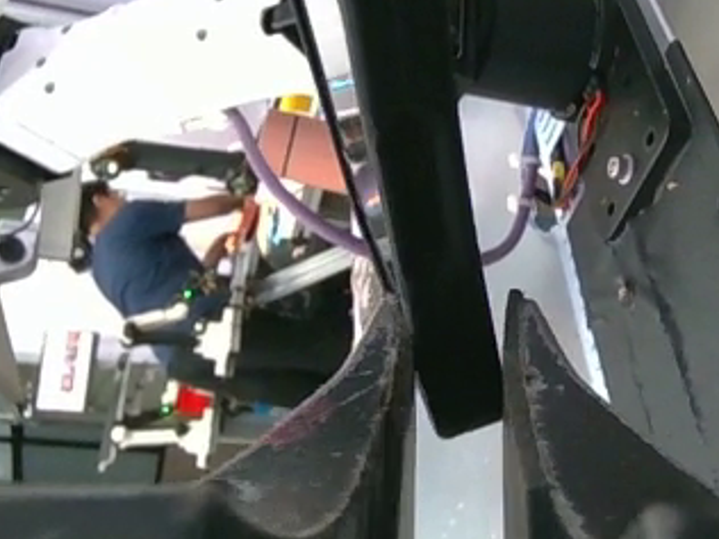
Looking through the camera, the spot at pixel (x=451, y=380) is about 124 mm away.
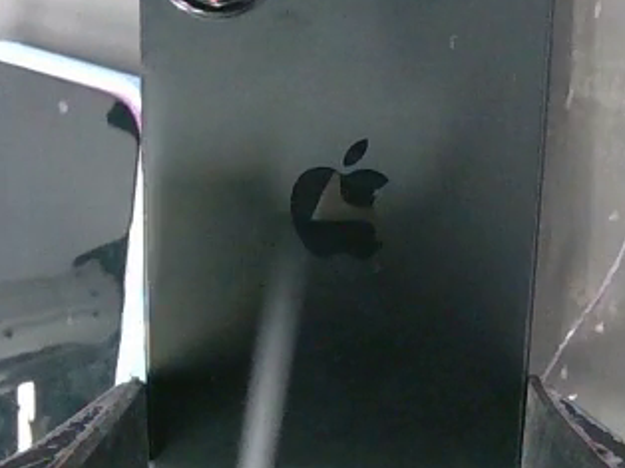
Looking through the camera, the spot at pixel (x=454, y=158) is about 135 mm away.
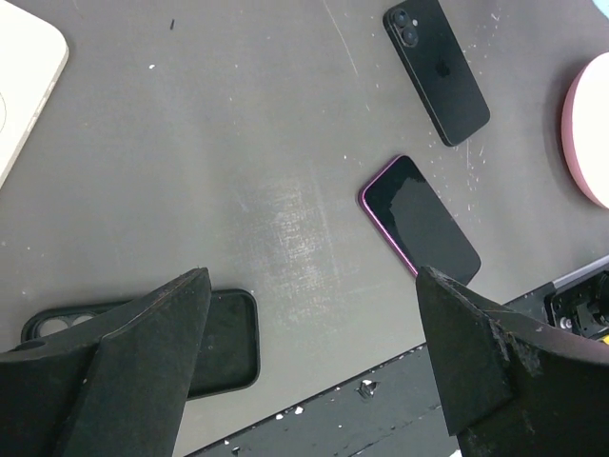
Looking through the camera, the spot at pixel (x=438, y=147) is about 374 mm away.
